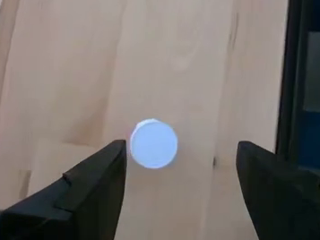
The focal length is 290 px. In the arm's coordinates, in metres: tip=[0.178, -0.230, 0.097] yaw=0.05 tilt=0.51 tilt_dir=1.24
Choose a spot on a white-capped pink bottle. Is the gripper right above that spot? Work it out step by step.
White-capped pink bottle: pixel (154, 142)
Where the gripper would land: (162, 150)
Offset right in the picture: about -0.004 m
Offset up in the picture: about 0.004 m
Picture right, in the arm's axes = (cos(yaw), sin(yaw)) = (cos(0.05), sin(0.05)) = (0.999, 0.050)
Picture up, in the arm's axes = (-sin(yaw), cos(yaw)) = (-0.050, 0.999)
Move = offset right * picture right + offset up * picture up = -0.004 * (0.999, 0.050) + 0.004 * (-0.050, 0.999) = (-0.004, 0.004) m
New position = tip + move = (0.178, -0.230) + (-0.004, 0.004) = (0.174, -0.226) m
Distance to move = sqrt((-0.004)^2 + 0.004^2) = 0.006 m
Lined up (within 0.02 m)? 0.006 < 0.02, so yes
